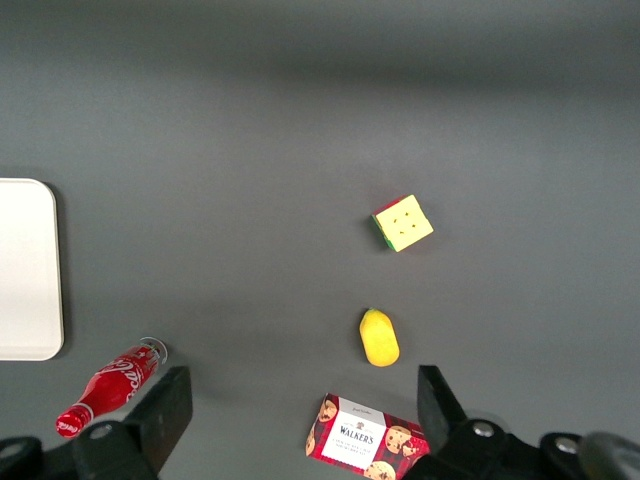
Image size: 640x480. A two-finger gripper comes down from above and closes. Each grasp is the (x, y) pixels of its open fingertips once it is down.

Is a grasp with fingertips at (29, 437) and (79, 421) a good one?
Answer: No

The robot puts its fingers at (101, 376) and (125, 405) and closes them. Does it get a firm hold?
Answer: No

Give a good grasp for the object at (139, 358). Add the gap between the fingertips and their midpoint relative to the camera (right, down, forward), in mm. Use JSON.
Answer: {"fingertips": [[76, 394], [99, 423]], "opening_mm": 42, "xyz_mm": [-264, 188, 426]}

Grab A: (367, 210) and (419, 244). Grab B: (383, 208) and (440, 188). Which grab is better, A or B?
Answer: A

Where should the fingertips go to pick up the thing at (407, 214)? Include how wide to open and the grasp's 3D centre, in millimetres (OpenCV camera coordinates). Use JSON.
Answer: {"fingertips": [[374, 236], [423, 208]], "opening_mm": 78, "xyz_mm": [104, -25, 536]}

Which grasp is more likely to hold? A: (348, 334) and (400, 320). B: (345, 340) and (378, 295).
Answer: A

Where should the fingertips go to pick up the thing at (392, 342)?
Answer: [[355, 342], [398, 329]]

